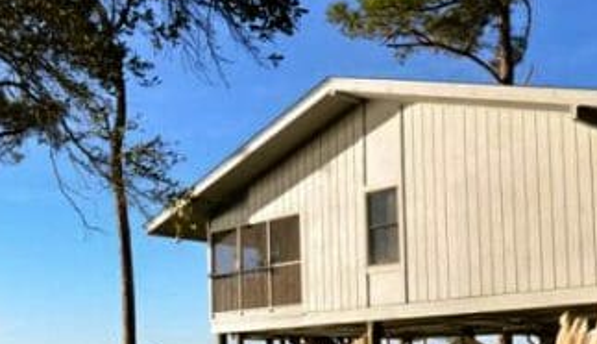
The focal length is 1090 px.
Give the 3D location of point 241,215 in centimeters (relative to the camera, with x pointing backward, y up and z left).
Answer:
(-1748, -70, 91)

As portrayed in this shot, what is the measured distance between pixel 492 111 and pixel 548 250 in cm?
195

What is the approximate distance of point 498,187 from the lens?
13.6 m

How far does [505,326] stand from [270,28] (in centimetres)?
1146

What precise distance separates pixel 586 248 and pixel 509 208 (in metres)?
1.24

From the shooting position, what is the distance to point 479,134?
45.7ft

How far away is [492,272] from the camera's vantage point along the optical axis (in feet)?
44.7

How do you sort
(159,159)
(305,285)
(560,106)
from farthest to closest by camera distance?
1. (305,285)
2. (560,106)
3. (159,159)

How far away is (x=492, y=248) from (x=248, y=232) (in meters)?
4.92

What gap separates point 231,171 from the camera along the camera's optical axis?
1691cm

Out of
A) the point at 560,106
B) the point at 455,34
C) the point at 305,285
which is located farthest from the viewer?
the point at 455,34

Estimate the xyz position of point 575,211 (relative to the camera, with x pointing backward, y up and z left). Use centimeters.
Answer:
(-1279, -47, -330)

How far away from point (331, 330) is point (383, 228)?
11.2 ft

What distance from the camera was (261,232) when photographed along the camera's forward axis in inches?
673

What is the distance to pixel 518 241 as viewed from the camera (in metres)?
13.4

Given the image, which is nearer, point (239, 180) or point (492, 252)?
point (492, 252)

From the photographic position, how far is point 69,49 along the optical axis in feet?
25.4

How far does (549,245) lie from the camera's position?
13.0 m

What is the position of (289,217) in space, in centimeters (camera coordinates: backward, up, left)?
(-1653, -69, 14)

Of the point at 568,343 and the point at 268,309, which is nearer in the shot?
the point at 568,343

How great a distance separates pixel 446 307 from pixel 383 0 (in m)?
12.1

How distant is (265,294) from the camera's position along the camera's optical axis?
16.8m

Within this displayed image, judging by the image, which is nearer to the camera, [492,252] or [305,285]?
[492,252]
